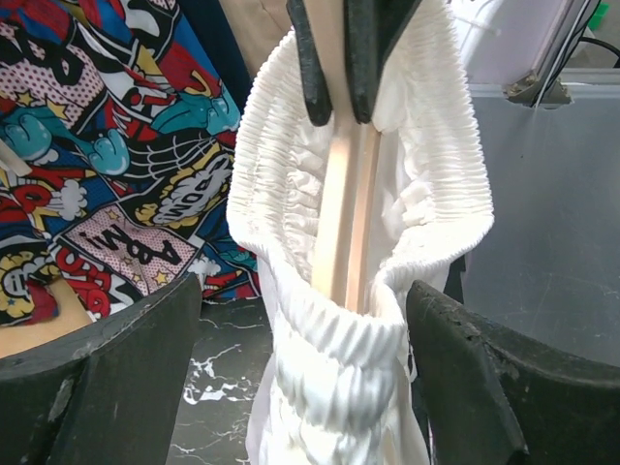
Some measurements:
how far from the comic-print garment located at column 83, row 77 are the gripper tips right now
32.7 cm
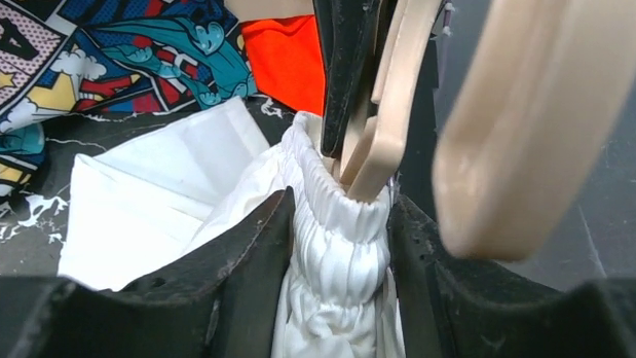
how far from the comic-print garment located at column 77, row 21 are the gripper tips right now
36.4 cm
